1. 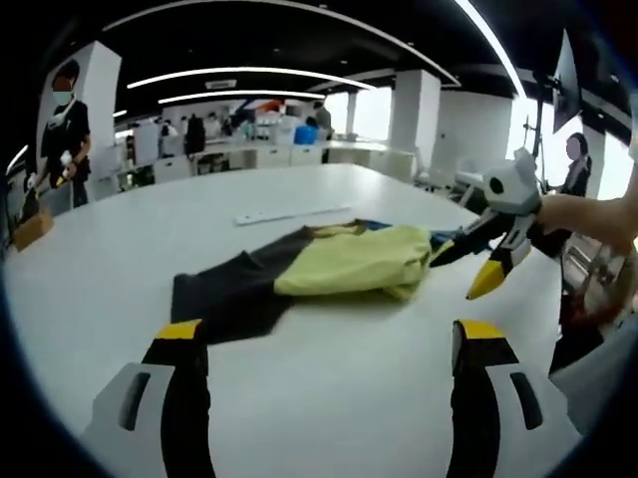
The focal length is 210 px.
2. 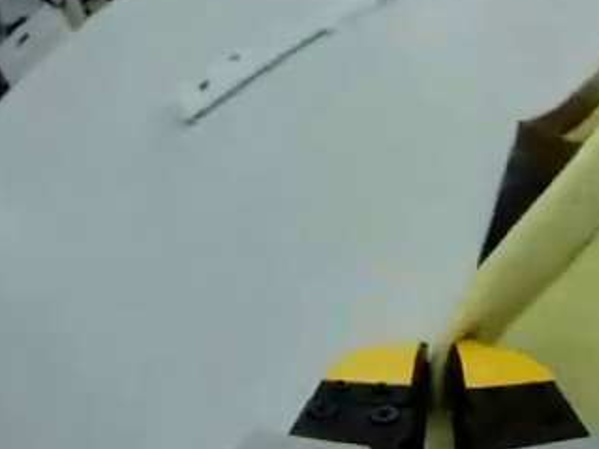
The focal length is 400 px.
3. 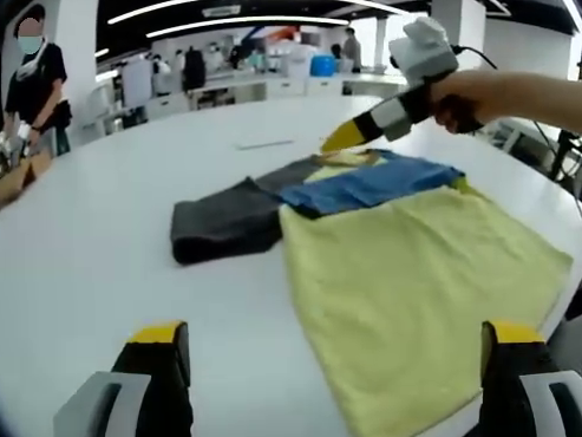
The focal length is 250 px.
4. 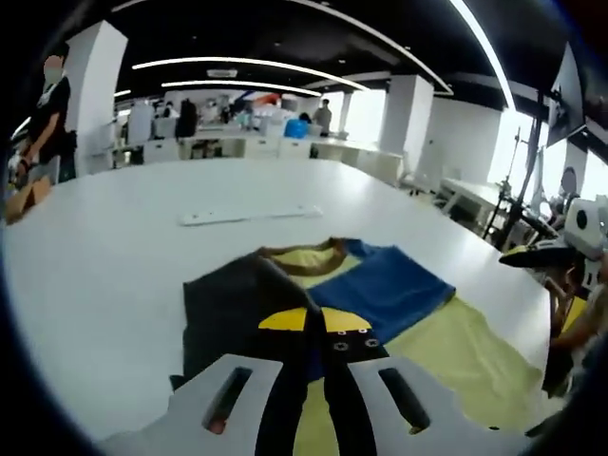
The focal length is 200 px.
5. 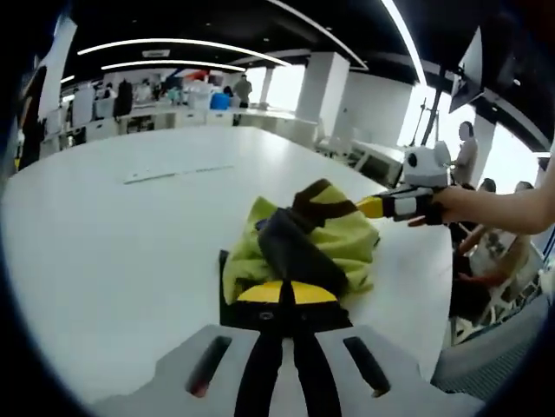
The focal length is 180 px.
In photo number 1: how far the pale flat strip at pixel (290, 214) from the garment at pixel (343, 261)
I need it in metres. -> 0.24 m
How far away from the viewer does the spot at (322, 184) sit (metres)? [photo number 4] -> 0.64 m
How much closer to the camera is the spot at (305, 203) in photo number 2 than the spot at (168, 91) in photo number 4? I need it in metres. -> 3.70 m
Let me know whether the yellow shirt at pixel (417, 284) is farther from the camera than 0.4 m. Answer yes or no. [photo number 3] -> no
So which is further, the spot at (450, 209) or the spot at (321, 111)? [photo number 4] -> the spot at (321, 111)
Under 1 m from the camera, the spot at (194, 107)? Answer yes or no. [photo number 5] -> no
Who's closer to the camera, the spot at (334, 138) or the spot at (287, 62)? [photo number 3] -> the spot at (334, 138)
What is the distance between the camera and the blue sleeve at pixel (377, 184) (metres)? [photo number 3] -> 0.36 m
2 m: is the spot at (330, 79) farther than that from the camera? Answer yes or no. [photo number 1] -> yes
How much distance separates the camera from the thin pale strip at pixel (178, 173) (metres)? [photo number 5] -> 0.37 m
